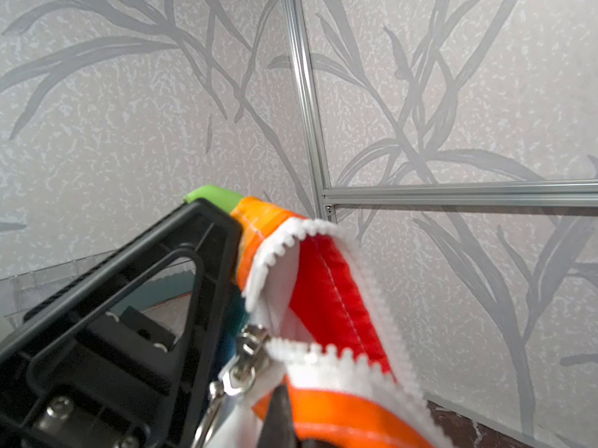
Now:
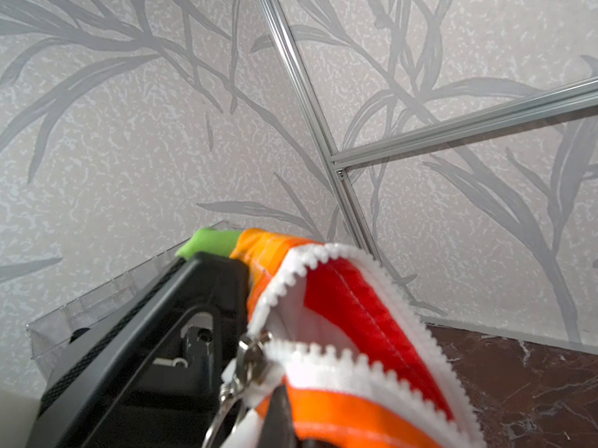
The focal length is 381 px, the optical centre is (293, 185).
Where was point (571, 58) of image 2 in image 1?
[578, 155]
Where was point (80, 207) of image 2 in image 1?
[59, 178]
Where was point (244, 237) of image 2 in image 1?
moved
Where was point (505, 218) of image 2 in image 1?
[483, 294]
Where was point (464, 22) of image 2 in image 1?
[482, 94]
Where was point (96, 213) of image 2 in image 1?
[73, 187]
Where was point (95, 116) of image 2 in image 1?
[97, 89]
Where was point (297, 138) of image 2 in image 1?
[294, 163]
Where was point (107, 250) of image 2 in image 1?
[76, 229]
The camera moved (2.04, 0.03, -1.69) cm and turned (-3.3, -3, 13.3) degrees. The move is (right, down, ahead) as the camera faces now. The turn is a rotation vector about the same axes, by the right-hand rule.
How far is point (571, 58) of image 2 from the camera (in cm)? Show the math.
Same point in image 1: (578, 155)
Lens distortion: small, but non-square pixels can throw off triangulation
Estimated depth ≈ 51.4 cm
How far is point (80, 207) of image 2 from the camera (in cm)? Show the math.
Same point in image 1: (59, 178)
Lens distortion: small
Without the rotation = (59, 178) rotated by (3.3, 3, -13.3) degrees = (88, 207)
Shift in x = 88 - 80 = 8 px, too small to triangulate
Estimated depth ≈ 62.9 cm
